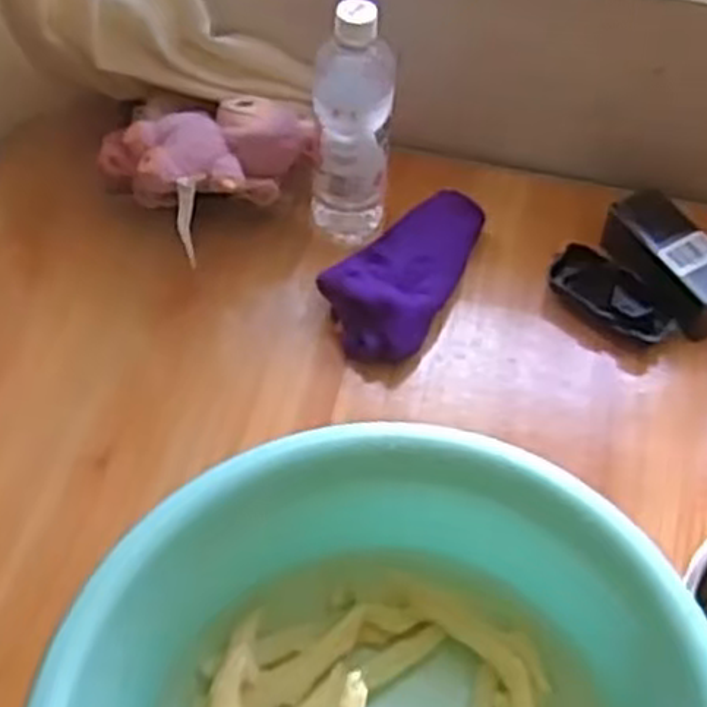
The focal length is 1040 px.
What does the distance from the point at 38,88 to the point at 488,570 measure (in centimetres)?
58.4

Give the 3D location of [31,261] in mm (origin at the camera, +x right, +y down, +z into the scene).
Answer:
(-278, -80, 910)

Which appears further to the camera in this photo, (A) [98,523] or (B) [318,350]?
(B) [318,350]

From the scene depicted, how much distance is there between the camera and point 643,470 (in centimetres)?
80.1

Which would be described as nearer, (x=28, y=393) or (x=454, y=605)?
(x=454, y=605)

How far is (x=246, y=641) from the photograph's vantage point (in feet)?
2.279

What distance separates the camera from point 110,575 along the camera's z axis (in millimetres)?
604

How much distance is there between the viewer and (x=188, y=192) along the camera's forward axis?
2.731 ft

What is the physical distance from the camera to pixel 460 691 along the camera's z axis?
2.293 feet

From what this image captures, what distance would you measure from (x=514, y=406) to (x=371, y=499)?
196 millimetres

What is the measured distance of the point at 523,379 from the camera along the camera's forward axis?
0.844 meters

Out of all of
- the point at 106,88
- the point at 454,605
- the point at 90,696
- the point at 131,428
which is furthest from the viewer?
the point at 106,88

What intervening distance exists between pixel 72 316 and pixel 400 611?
0.369 m

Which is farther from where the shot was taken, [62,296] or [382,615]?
[62,296]

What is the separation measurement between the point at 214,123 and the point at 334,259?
0.155 meters

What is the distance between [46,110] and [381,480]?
51.7cm

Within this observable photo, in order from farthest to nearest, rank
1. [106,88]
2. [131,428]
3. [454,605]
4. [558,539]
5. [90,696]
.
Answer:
[106,88]
[131,428]
[454,605]
[558,539]
[90,696]

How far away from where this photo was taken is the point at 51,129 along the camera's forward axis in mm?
979

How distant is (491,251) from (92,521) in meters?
0.403

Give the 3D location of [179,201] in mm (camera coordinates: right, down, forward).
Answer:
(-139, -122, 834)

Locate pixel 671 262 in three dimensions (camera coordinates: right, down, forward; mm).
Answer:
(266, -76, 857)

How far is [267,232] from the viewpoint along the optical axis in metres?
0.921

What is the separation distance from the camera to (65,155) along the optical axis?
97.3 cm
